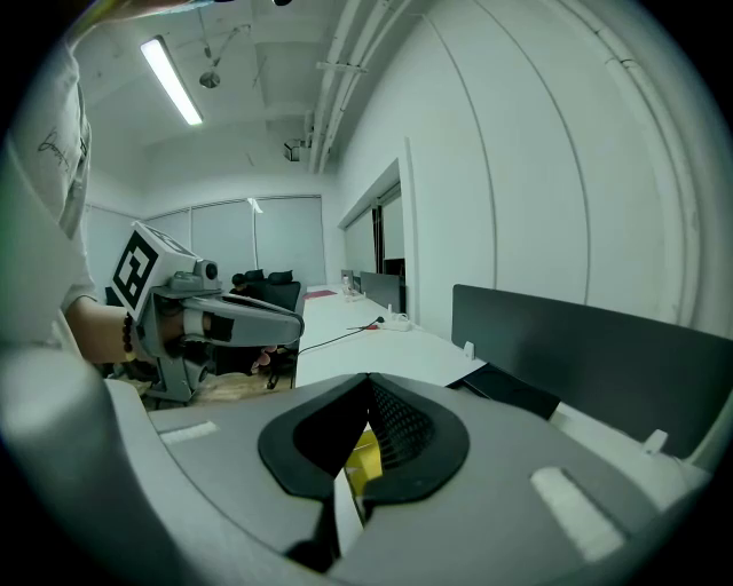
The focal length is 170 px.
Seen from the camera, pixel <403, 311> lies at a depth of 4 feet.
Straight-line distance, pixel <383, 143> to pixel <403, 311>: 4 feet.
Out of pixel <285, 150> and pixel <488, 373>, closest to the camera is pixel <488, 373>.
Pixel <383, 143> appears at a camera distance of 4 feet.
